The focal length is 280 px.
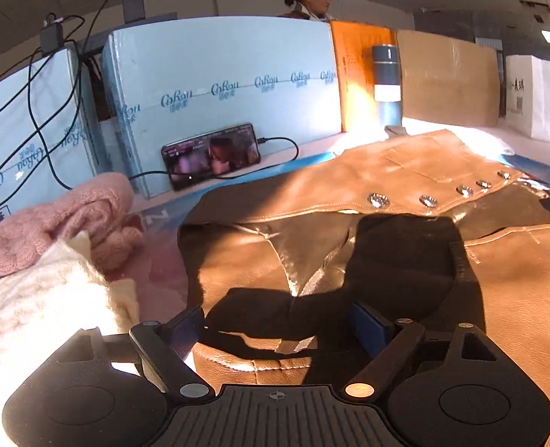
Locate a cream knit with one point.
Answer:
(31, 304)

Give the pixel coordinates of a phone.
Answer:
(211, 154)

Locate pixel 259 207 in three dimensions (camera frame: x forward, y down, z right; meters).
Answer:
(0.290, -0.016, -0.015)

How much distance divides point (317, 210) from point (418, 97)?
0.620 m

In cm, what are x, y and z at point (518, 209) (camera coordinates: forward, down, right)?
(21.8, -2.0, 26.1)

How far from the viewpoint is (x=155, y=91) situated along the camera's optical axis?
1.186 ft

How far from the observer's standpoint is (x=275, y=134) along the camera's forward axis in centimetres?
52.2

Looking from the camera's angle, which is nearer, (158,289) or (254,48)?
(158,289)

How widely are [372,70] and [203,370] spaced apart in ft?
2.388

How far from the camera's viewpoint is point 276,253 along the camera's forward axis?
21.5 centimetres

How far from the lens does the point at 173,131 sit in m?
0.400

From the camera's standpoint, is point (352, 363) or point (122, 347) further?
point (352, 363)

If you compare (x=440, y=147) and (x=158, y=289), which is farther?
(x=440, y=147)

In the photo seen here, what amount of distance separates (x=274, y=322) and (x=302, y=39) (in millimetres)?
555

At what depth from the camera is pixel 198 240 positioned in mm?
247

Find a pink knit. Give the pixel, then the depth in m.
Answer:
(62, 221), 0.184 m

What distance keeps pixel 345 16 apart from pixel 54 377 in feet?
18.511

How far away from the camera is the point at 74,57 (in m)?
0.282

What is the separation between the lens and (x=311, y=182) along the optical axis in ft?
1.070

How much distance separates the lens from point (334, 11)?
153.26 inches

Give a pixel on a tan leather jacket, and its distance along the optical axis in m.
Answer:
(409, 176), 0.314 m
